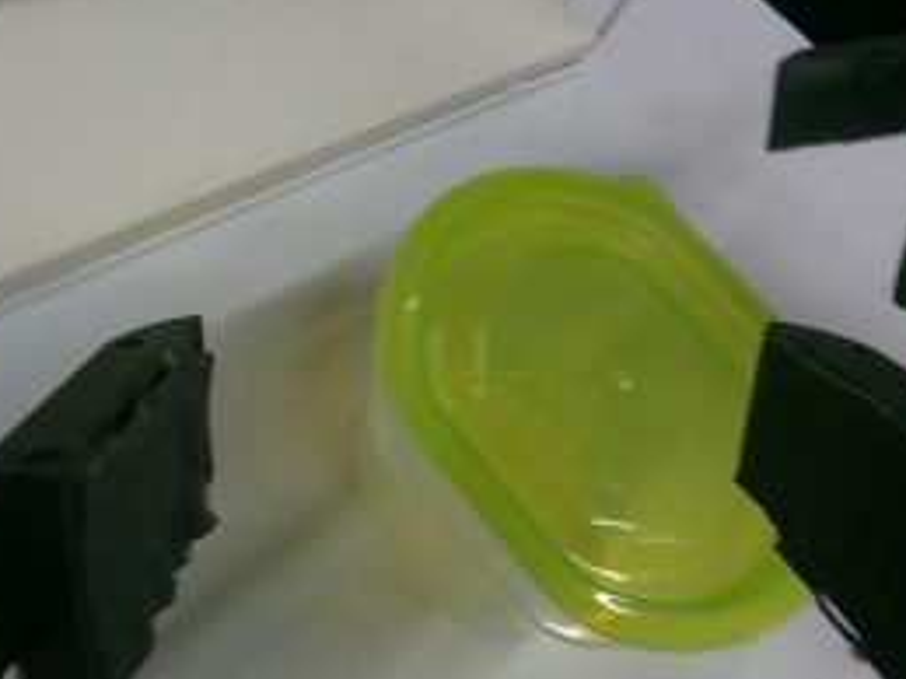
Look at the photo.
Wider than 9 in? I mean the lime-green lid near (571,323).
No
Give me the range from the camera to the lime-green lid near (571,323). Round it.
The depth is 16 cm.
